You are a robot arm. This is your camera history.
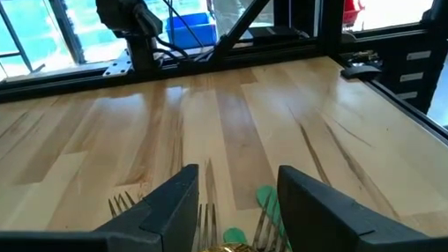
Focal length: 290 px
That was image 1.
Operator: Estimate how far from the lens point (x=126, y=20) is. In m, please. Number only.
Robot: 0.491
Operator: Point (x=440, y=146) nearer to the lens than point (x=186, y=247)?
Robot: no
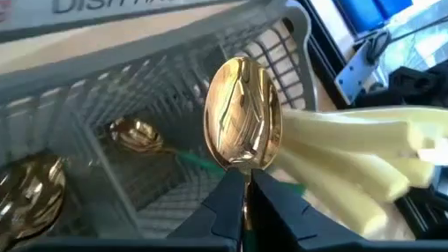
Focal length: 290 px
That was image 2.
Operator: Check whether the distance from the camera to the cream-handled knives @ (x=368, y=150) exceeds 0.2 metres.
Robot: no
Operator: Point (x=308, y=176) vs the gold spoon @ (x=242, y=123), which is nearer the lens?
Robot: gold spoon @ (x=242, y=123)
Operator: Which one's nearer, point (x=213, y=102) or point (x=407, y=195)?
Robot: point (x=213, y=102)
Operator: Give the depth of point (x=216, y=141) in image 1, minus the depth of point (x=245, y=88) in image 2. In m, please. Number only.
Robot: 0.236
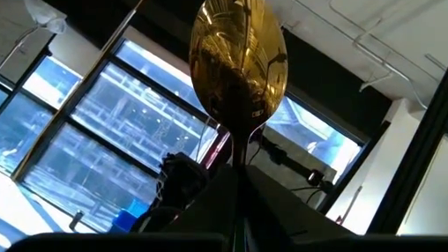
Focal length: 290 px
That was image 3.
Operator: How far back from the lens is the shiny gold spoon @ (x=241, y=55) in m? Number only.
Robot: 0.093
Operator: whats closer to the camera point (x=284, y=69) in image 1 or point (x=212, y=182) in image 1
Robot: point (x=212, y=182) in image 1
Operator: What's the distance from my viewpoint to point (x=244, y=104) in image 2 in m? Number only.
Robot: 0.116
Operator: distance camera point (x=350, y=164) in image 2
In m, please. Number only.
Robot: 0.145
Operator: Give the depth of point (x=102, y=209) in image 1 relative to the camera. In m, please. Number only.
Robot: 0.274
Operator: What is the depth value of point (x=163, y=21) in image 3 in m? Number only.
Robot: 3.001
